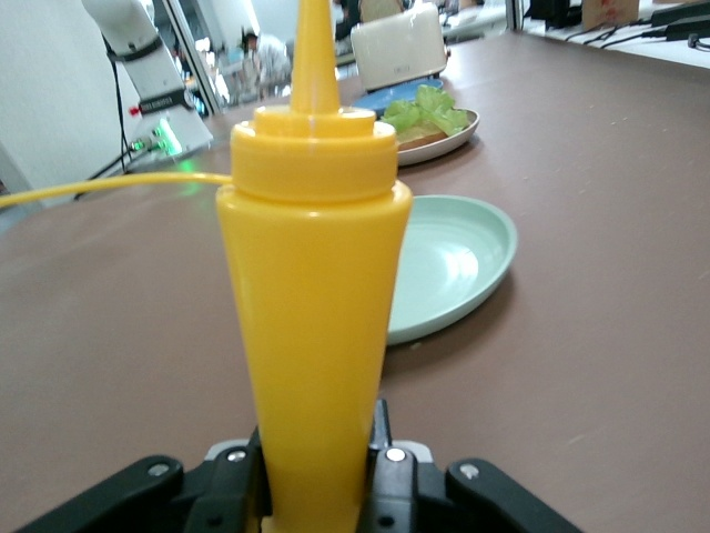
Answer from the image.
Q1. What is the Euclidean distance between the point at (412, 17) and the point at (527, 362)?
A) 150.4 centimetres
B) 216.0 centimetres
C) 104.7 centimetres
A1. C) 104.7 centimetres

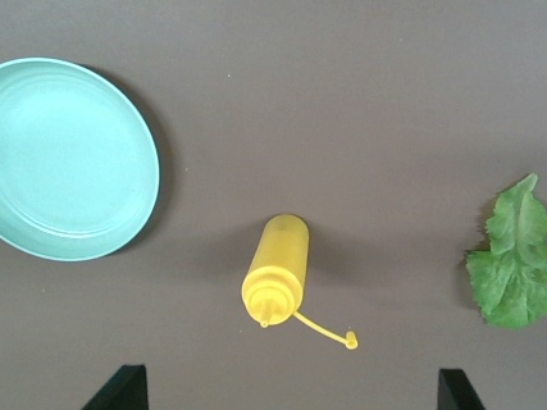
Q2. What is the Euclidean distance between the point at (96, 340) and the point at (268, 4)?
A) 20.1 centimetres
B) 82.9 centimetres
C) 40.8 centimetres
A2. C) 40.8 centimetres

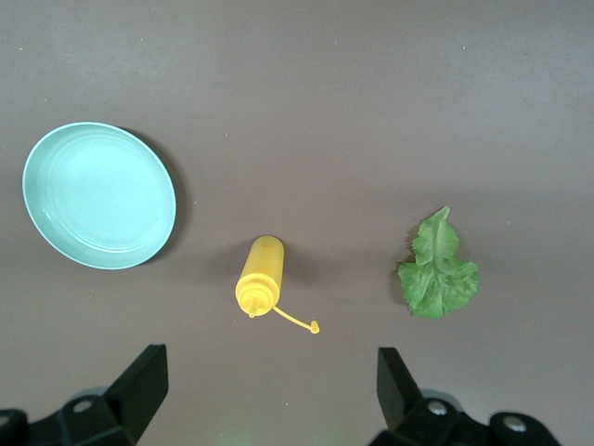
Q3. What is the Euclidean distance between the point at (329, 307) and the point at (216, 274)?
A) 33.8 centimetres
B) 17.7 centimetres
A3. B) 17.7 centimetres

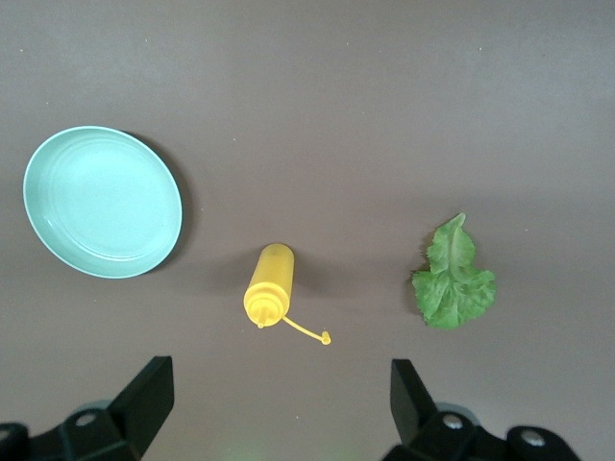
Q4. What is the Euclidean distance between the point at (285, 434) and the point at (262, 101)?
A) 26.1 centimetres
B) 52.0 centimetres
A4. B) 52.0 centimetres

